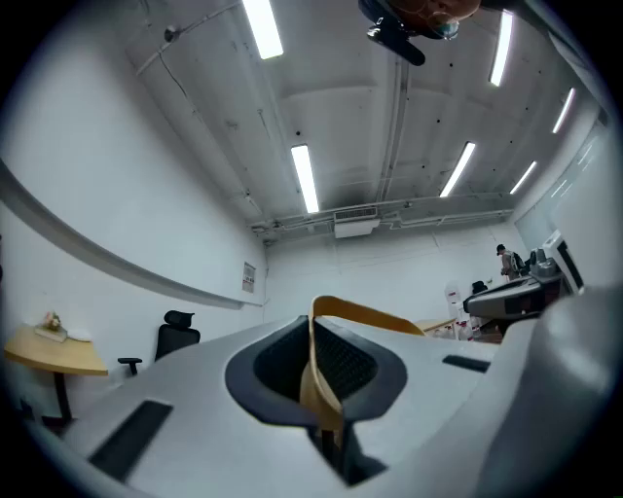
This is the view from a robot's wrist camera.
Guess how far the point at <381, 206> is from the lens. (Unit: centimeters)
318 cm

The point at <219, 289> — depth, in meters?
1.93 m

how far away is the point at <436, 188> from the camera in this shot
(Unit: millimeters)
2869 mm

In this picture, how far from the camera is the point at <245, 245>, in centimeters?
286 cm

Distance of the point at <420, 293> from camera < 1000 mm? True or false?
false

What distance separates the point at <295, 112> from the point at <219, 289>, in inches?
108 in

